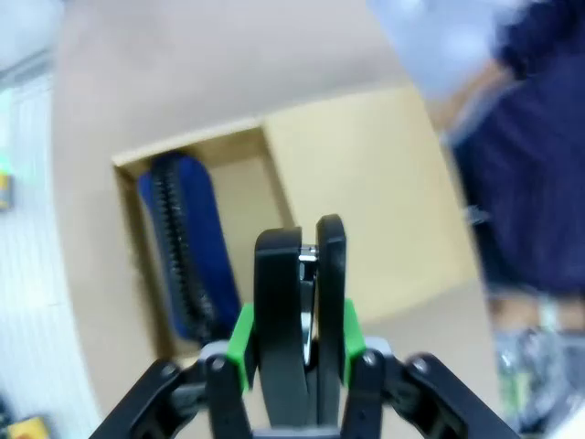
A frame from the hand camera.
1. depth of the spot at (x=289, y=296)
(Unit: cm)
about 12.1 cm
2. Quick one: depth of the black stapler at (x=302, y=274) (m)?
about 0.126 m
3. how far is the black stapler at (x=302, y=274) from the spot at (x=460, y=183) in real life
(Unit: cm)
about 57.3 cm
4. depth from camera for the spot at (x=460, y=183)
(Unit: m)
about 0.588 m
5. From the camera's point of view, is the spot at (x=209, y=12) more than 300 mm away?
yep
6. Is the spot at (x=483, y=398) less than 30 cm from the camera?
nope
